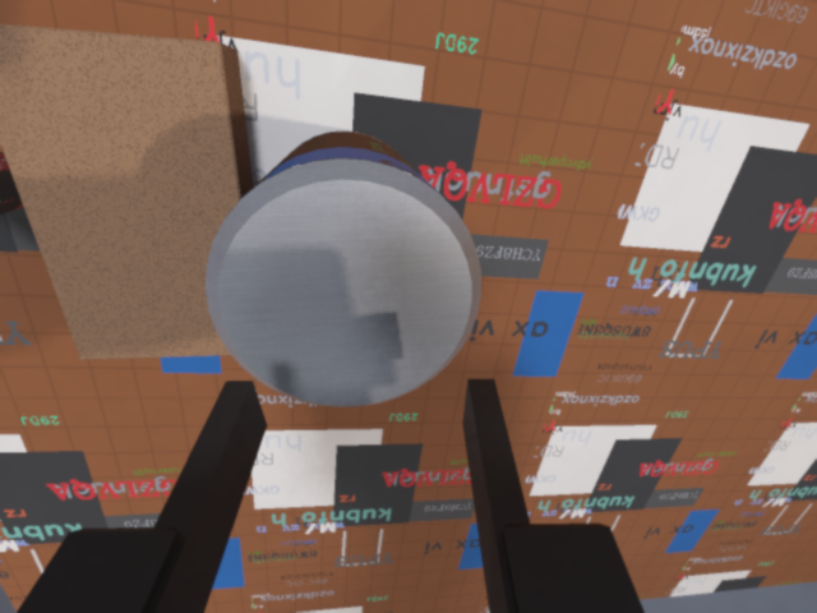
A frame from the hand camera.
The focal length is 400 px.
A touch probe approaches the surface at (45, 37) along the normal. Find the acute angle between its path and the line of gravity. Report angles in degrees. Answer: 1
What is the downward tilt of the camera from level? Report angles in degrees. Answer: 62
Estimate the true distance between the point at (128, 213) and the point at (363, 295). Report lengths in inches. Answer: 5
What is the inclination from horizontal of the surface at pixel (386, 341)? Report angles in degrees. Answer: 0
